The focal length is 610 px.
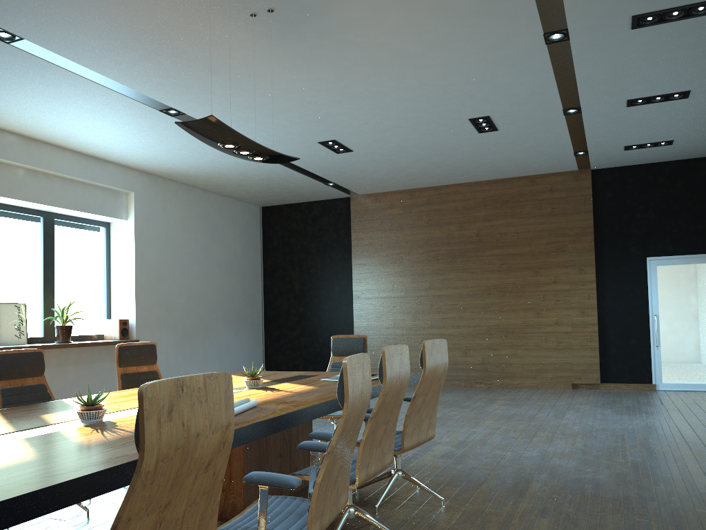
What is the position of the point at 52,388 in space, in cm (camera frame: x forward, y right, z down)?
(817, -402, 127)

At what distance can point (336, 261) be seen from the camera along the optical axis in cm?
1222

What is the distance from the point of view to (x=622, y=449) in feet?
18.6

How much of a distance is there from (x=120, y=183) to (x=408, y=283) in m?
5.30

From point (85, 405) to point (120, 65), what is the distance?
387 cm

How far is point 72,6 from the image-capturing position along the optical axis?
184 inches

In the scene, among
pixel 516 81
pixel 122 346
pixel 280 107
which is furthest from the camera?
pixel 280 107

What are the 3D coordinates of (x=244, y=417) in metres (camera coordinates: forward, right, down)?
(3.05, -0.54, 0.62)

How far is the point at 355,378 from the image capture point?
8.30ft

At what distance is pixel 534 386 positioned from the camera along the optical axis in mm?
10530

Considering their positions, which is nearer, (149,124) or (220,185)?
(149,124)

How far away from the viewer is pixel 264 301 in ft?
42.2

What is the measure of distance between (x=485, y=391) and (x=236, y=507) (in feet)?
23.1

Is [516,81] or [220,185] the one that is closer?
[516,81]

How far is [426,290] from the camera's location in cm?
1137

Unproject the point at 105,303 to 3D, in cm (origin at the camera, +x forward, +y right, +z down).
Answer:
(958, -389, 17)

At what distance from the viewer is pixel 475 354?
10978mm

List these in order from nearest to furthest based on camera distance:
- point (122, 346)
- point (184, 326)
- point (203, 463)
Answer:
point (203, 463), point (122, 346), point (184, 326)

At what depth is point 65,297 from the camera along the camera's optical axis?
29.2 feet

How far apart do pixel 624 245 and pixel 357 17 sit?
7016 millimetres

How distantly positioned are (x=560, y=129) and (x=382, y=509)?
597 cm

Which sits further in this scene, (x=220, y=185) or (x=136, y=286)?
(x=220, y=185)

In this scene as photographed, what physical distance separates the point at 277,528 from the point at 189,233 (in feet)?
29.0
